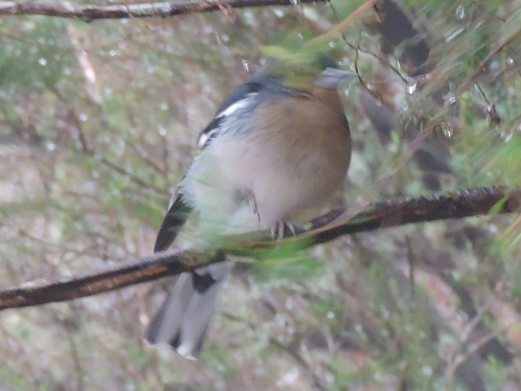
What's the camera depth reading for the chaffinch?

Estimated at 0.350 m.

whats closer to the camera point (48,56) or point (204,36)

point (48,56)

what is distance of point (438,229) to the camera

Around 0.461 m.

